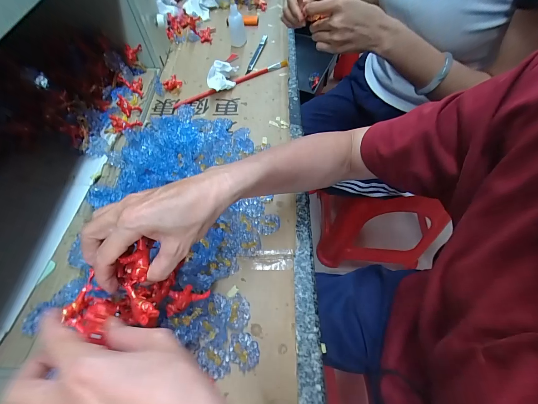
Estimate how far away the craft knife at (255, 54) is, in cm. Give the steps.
Edge pixels: (267, 35), (246, 74)
True size across the line of sight ≈ 9.9 cm
Size in pixels = sqrt((267 - 246)^2 + (74 - 35)^2) = 44 px
Focal length ≈ 260 px
Depth = focal length * true size / size in pixels = 260 * 9.9 / 44 = 58.5 cm
